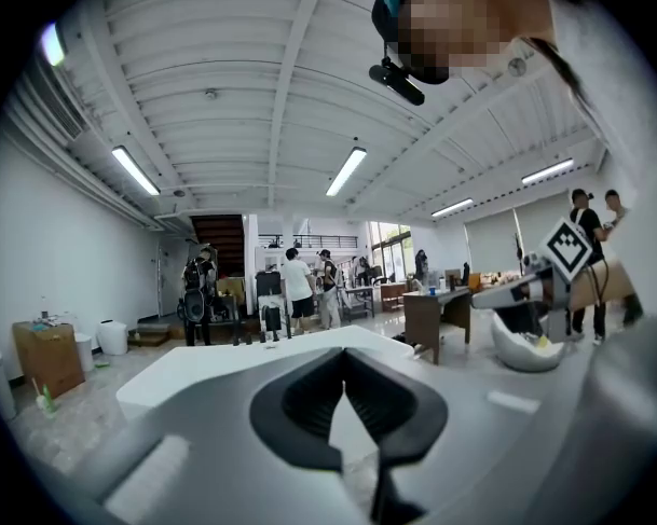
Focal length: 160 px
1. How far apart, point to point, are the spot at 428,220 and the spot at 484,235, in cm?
About 180.9 centimeters, straight-line.
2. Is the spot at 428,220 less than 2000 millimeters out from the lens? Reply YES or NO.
NO
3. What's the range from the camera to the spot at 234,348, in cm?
Close to 98.3 centimeters.
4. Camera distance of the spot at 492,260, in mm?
It's about 3367 millimeters away.
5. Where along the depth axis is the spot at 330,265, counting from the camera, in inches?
About 115.5 inches from the camera.
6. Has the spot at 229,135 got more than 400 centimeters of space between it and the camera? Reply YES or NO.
NO
